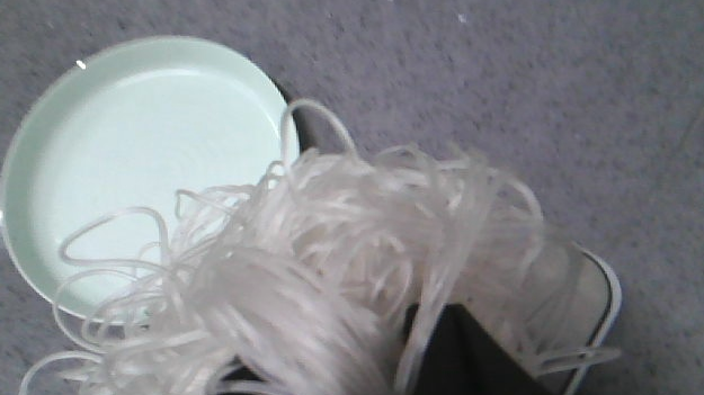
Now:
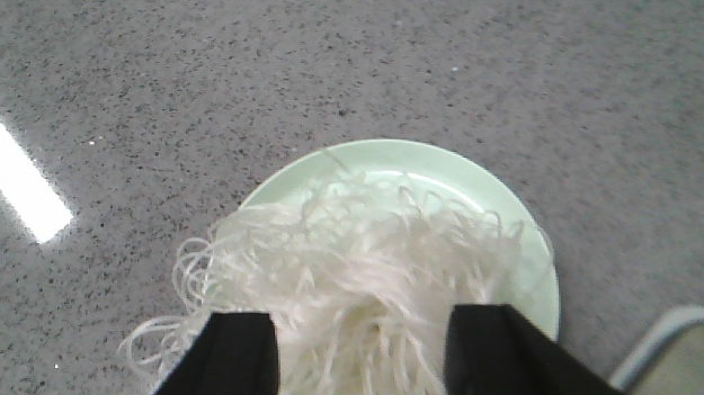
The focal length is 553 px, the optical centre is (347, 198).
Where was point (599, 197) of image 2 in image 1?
[340, 71]
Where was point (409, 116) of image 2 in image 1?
[181, 21]
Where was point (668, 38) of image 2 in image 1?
out of view
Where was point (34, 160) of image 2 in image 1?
out of view
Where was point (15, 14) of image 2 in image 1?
out of view
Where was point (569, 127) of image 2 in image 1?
[318, 15]
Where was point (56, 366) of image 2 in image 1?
out of view
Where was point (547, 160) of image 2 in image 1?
[299, 45]
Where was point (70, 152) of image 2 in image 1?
out of view
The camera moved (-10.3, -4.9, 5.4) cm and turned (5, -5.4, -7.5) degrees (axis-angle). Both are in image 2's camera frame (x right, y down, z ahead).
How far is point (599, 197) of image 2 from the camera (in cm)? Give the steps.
In image 1: (340, 71)
Lens distortion: small
With the camera's turn undone = (340, 71) rotated by (-5, 5.4, 7.5) degrees = (405, 124)
Parallax in x = 405 - 599 = -194 px
Pixels from centre = 405 - 347 = 58 px
Depth = (focal length * move right - pixels from centre * move ahead) / parallax = (553 * (-10.3) - 58 * 5.4) / (-194) = (-5695.9 - 313.2) / (-194) = -6009.1 / (-194) = 31.0 cm
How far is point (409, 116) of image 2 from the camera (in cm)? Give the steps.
In image 1: (181, 21)
Lens distortion: small
With the camera's turn undone = (181, 21) rotated by (-5, 5.4, 7.5) degrees = (260, 60)
Parallax in x = 260 - 409 = -149 px
Pixels from centre = 260 - 347 = -87 px
Depth = (focal length * move right - pixels from centre * move ahead) / parallax = (553 * (-10.3) - (-87) * 5.4) / (-149) = (-5695.9 - (-469.8)) / (-149) = -5226.1 / (-149) = 35.1 cm
